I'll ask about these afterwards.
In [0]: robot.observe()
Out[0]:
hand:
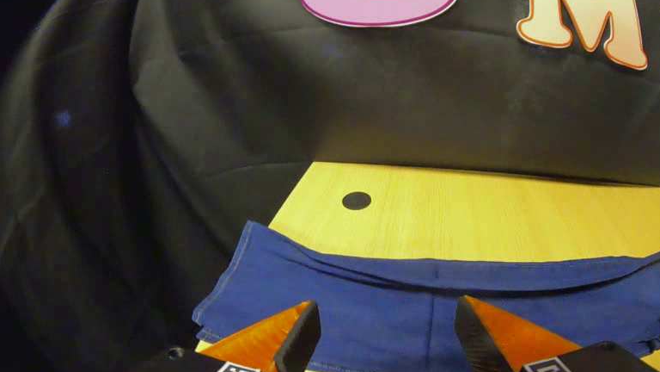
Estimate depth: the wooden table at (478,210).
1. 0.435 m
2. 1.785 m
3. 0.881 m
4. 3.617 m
1
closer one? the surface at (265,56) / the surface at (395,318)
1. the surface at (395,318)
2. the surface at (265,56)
1
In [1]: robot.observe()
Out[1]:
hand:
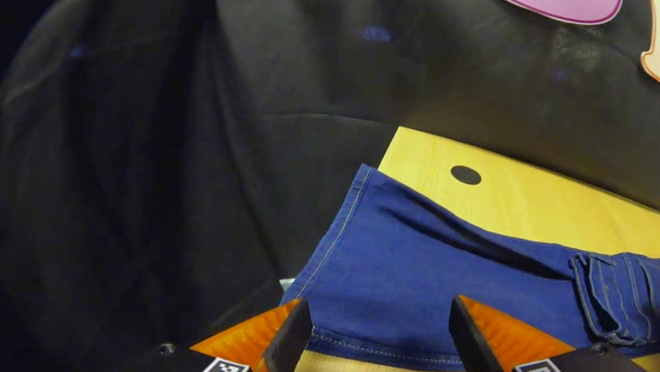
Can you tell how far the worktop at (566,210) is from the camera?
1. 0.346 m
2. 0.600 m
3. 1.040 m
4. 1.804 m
1
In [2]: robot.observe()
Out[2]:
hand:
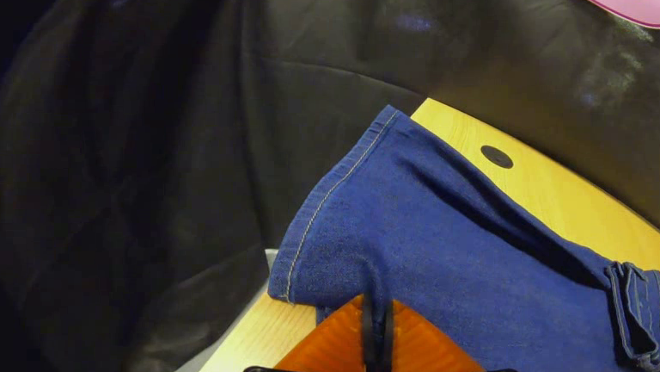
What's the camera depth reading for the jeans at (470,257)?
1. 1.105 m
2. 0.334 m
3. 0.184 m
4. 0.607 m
3
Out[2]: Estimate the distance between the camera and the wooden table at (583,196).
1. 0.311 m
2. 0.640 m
1
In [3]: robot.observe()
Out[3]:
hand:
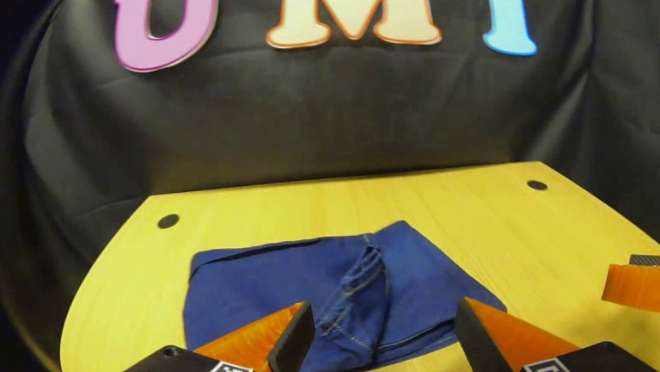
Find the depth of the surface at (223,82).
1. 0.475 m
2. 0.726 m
1
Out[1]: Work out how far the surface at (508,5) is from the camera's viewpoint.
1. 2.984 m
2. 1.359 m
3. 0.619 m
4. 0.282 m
4
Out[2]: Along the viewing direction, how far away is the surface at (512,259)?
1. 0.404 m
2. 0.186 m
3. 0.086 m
2
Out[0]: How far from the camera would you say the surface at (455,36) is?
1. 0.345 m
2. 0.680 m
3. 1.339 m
1
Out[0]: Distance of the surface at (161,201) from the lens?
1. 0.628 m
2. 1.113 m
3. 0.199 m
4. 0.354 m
1
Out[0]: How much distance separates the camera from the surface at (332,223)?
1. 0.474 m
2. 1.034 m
1
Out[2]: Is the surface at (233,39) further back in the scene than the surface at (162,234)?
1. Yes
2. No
2
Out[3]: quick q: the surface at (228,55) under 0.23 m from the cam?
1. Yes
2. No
2
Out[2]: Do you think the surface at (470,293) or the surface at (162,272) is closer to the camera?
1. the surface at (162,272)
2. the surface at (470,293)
2
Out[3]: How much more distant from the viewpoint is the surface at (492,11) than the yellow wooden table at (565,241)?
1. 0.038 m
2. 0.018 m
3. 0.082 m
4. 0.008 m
3
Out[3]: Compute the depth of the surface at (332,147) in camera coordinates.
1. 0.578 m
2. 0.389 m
1
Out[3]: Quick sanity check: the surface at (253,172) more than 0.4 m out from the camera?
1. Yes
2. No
1
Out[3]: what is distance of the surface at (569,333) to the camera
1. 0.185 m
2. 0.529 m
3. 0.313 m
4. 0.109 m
1
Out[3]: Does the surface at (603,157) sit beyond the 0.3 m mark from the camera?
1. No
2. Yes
2
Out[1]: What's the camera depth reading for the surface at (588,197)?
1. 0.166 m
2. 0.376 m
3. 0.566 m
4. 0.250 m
2
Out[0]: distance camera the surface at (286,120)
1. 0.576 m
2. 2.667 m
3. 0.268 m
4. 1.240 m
1
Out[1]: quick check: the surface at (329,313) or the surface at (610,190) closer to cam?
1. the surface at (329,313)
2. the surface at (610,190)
1
